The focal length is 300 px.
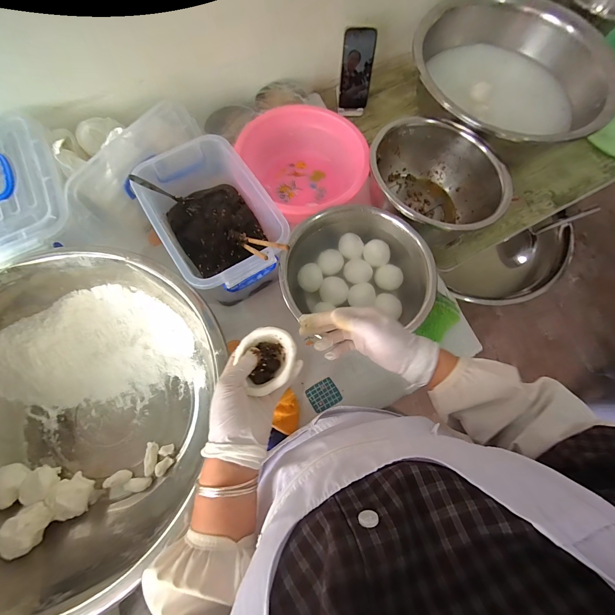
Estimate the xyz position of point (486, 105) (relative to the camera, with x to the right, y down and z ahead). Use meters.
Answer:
(0.433, -0.490, 0.719)

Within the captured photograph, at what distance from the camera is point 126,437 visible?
523mm

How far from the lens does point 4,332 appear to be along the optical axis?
0.508 meters

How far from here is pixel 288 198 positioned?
695mm

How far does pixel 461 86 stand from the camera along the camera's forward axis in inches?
29.13

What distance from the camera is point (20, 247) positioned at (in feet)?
1.528

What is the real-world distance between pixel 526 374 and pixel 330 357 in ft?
4.343

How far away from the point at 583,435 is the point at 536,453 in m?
0.044

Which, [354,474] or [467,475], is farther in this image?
[354,474]

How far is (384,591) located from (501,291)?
1.594m

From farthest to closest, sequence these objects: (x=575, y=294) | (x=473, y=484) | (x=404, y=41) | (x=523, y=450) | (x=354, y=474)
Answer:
(x=575, y=294) > (x=404, y=41) > (x=523, y=450) > (x=354, y=474) > (x=473, y=484)

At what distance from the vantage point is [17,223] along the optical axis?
47.2 cm

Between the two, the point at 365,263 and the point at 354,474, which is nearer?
the point at 354,474

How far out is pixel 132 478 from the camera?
0.498m

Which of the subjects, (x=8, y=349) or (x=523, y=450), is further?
(x=8, y=349)

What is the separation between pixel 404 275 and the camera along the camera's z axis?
0.591 m

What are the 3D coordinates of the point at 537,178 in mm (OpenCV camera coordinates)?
(598, -337, 771)

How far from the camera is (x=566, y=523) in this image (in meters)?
0.157

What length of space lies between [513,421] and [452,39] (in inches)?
34.17

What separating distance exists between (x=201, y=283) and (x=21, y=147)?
0.420 metres

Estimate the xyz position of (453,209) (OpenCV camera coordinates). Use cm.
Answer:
(34.9, -23.6, 71.0)

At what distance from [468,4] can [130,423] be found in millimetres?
1148

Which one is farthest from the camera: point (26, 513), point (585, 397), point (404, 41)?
point (585, 397)
